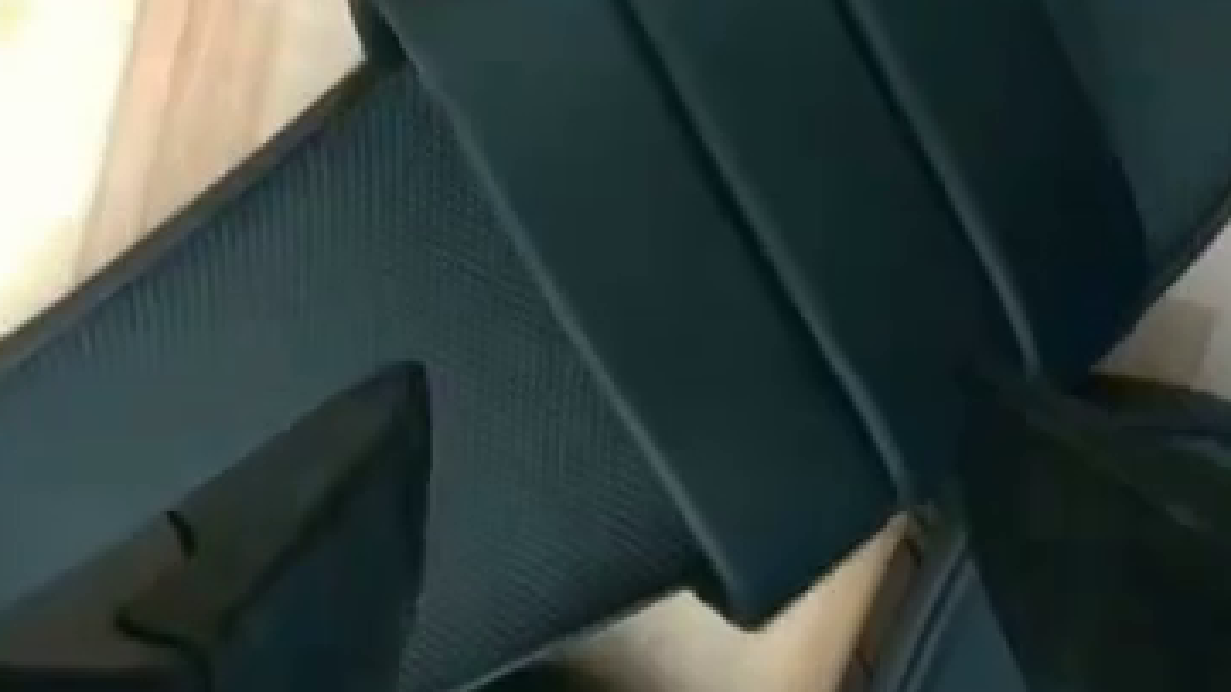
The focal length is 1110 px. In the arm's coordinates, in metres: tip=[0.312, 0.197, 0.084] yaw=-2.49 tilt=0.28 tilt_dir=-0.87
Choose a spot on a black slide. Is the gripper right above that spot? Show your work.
Black slide: pixel (687, 294)
Going straight down, the gripper lands at: (702, 351)
Offset right in the picture: about -0.002 m
Offset up in the picture: about 0.007 m
Picture right, in the arm's axes = (cos(yaw), sin(yaw)) = (cos(-2.49), sin(-2.49)) = (-0.795, -0.606)
Picture up, in the arm's axes = (-sin(yaw), cos(yaw)) = (0.606, -0.795)
Move = offset right * picture right + offset up * picture up = -0.002 * (-0.795, -0.606) + 0.007 * (0.606, -0.795) = (0.006, -0.004) m
New position = tip + move = (0.312, 0.197) + (0.006, -0.004) = (0.318, 0.193) m
Length of the move = sqrt(0.006^2 + (-0.004)^2) = 0.007 m
Lined up (within 0.02 m)? 0.007 < 0.02, so yes
